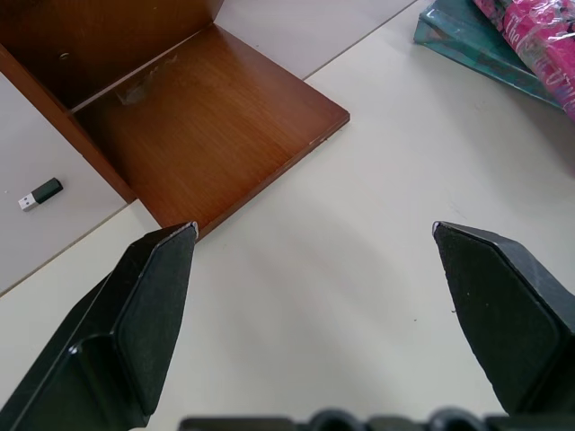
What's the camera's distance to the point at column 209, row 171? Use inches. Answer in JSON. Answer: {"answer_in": 10.5}
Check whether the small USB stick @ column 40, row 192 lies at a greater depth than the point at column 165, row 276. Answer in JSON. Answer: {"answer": true}
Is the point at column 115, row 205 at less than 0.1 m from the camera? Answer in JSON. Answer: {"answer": false}
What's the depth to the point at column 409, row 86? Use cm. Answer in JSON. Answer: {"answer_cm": 29.7}
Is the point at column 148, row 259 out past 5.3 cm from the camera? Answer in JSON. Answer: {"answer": true}
